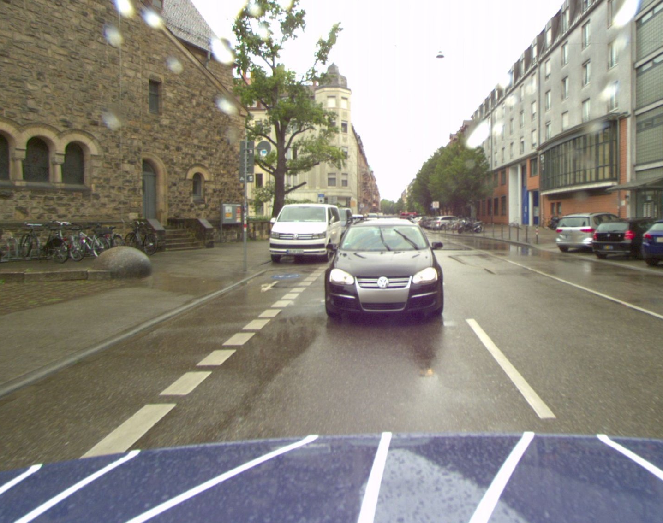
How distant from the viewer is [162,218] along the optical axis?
18896mm

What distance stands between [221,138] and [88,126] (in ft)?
22.5

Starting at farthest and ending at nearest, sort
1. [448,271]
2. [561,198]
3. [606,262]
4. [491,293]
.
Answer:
[561,198] → [606,262] → [448,271] → [491,293]

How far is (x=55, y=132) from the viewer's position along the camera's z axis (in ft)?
47.0

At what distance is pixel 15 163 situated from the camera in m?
13.7

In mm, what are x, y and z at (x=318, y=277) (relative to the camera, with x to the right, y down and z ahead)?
(-223, 391, 11334)

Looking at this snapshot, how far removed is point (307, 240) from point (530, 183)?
34.1 metres

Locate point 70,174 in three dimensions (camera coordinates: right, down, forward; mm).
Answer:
(-8496, -2999, 15179)

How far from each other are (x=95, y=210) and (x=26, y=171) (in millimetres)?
2181

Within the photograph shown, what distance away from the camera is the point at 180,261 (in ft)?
47.7

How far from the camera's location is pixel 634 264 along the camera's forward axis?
41.2 feet

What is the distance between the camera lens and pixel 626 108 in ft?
72.6

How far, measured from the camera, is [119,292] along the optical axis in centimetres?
996

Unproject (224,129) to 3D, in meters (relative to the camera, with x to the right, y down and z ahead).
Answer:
(-5.09, -6.63, 21.31)

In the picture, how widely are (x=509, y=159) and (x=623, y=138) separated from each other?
24.6 metres

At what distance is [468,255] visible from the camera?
1623 cm

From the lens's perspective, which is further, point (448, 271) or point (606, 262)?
point (606, 262)

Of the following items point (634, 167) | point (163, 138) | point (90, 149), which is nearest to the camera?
point (90, 149)

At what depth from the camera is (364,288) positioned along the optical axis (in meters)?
5.76

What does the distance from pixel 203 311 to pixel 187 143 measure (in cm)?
1377

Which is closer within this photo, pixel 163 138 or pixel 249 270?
pixel 249 270

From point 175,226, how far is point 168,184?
1.87 m

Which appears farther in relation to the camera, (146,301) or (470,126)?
(470,126)
